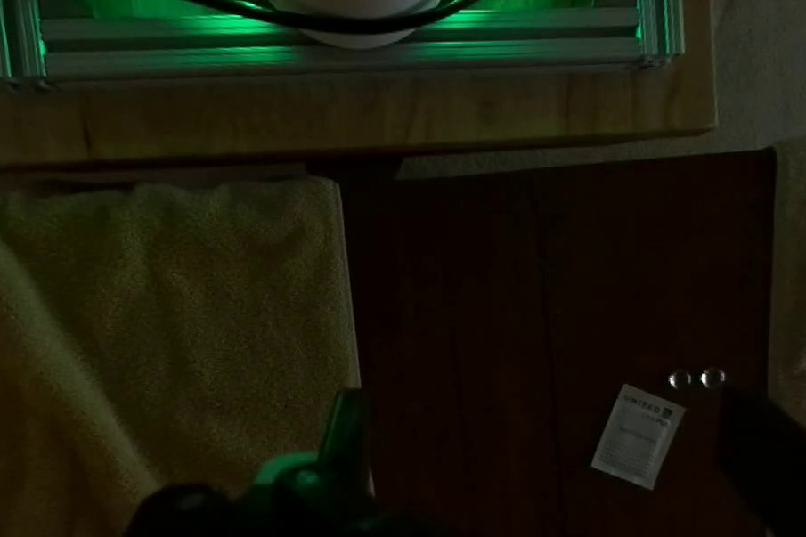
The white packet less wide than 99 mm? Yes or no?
yes
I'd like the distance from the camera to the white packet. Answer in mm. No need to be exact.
~559 mm
